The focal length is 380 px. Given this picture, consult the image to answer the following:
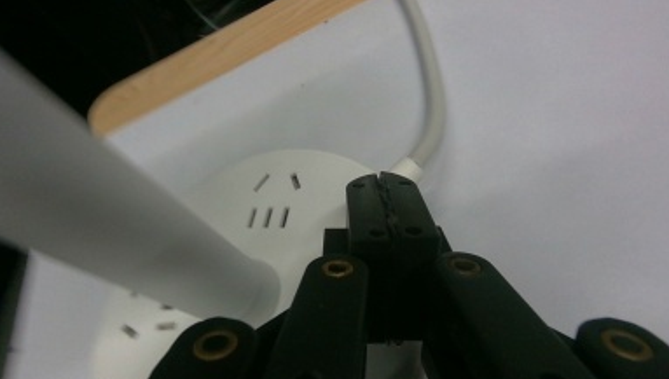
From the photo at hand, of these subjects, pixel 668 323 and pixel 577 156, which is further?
pixel 577 156

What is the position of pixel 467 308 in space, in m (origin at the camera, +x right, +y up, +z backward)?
(0.022, -0.020, -0.062)

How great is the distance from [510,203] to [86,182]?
0.13m

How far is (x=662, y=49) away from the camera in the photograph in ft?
0.47

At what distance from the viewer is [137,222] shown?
0.244ft

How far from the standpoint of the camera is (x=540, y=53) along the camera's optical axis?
0.17 meters

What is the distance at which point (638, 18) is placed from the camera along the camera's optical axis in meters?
0.16

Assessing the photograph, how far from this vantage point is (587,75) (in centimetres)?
15.1

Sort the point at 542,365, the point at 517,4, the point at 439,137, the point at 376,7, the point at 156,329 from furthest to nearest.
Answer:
the point at 376,7, the point at 517,4, the point at 439,137, the point at 156,329, the point at 542,365

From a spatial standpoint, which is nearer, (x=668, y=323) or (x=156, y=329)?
(x=668, y=323)

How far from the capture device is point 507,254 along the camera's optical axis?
0.13m

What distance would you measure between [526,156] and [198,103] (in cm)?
18.8

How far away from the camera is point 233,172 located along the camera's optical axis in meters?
0.15

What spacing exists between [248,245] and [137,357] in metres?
0.05

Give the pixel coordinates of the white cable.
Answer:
(430,91)

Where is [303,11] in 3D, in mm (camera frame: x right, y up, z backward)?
(-23, 131, -281)

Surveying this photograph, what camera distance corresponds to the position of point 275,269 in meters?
0.12

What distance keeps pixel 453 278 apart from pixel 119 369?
110mm
